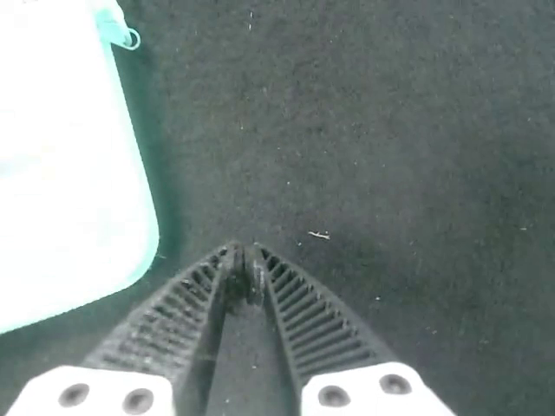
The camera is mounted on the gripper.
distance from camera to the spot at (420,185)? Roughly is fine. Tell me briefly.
Seen from the camera, the spot at (420,185) lies at a depth of 17 centimetres.
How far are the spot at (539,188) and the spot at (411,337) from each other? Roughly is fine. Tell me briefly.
The 3D distance between the spot at (539,188) and the spot at (411,337) comes to 9 centimetres.
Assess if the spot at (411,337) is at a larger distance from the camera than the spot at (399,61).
No.
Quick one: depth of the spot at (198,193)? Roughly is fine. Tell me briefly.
The distance between the lens and the spot at (198,193) is 17 centimetres.
